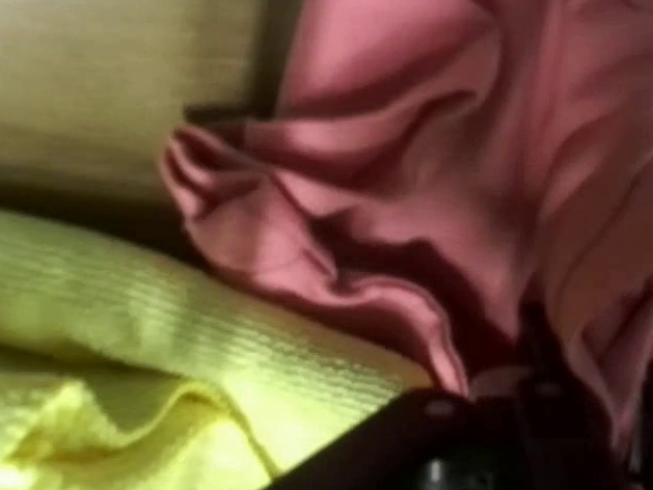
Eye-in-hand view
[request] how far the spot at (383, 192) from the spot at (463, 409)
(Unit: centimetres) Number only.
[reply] 4.6
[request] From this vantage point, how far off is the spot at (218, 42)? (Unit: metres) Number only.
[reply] 0.141
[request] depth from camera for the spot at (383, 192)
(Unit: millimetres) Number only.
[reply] 144
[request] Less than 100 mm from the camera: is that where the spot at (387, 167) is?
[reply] no
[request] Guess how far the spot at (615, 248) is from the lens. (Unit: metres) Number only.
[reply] 0.122
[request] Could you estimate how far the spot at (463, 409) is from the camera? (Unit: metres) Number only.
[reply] 0.117
